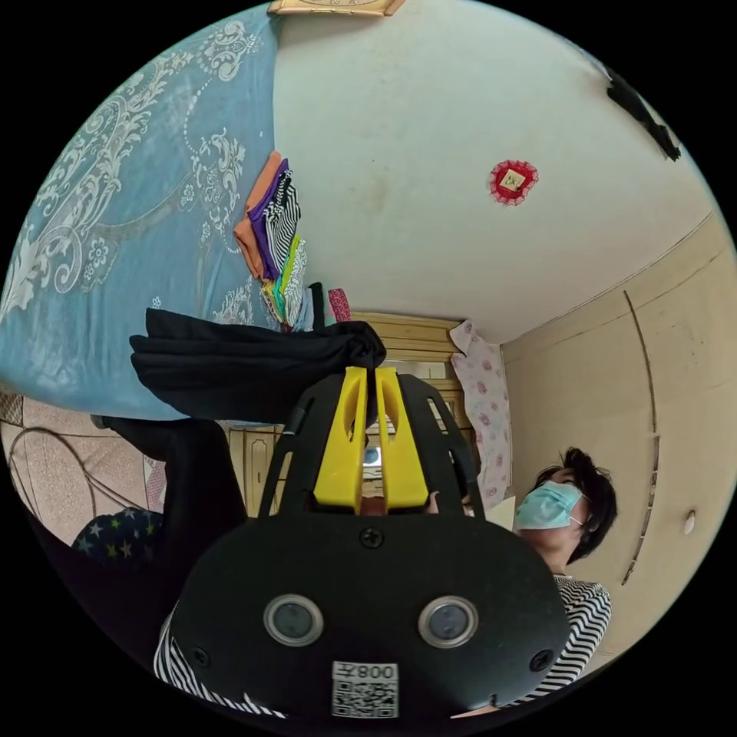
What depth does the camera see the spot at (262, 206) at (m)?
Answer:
0.581m
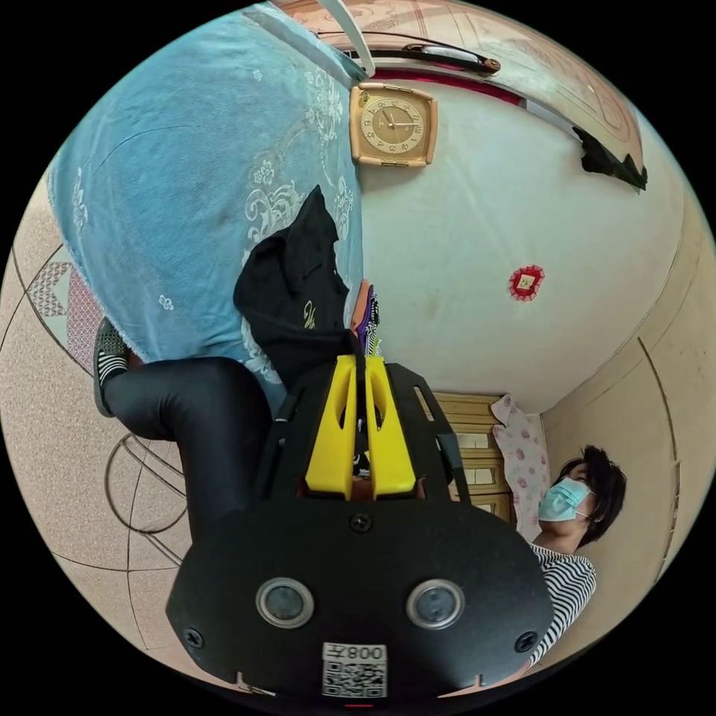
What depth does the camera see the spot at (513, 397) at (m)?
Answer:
2.719m
